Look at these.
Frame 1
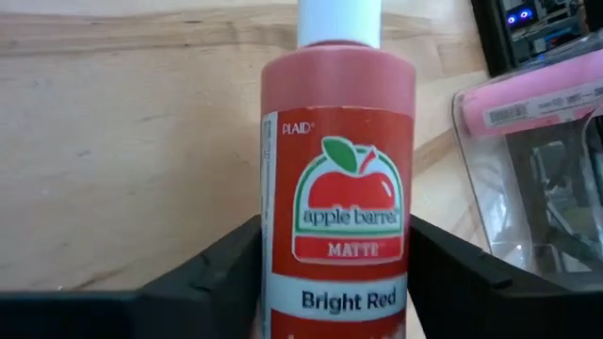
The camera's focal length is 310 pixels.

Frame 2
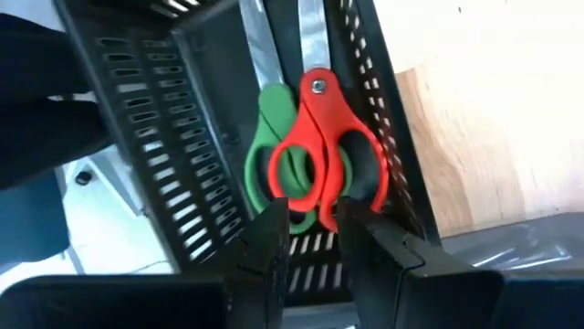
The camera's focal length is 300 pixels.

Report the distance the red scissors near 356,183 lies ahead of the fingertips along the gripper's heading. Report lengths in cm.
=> 3.8
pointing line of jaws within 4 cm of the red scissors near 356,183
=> yes
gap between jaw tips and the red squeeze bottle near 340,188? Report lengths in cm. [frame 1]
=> 3.9
